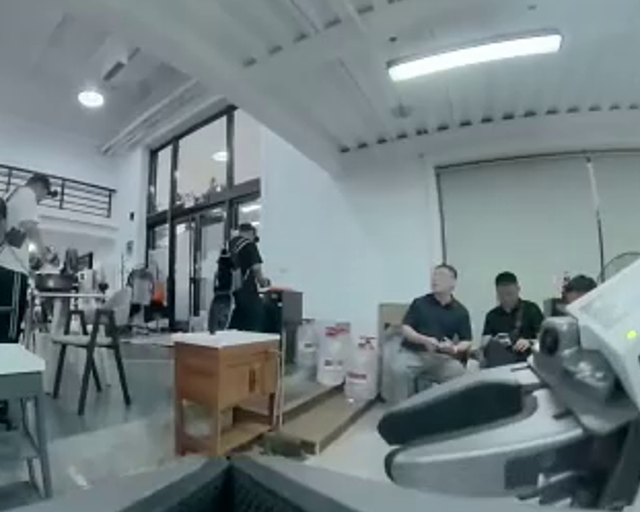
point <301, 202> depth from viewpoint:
426 centimeters
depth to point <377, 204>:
387 centimeters
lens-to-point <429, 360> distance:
234 centimeters
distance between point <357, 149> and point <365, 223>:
95 centimeters
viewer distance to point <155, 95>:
505 centimeters
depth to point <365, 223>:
390 centimeters
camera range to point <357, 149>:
399 centimeters
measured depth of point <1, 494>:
56 centimeters
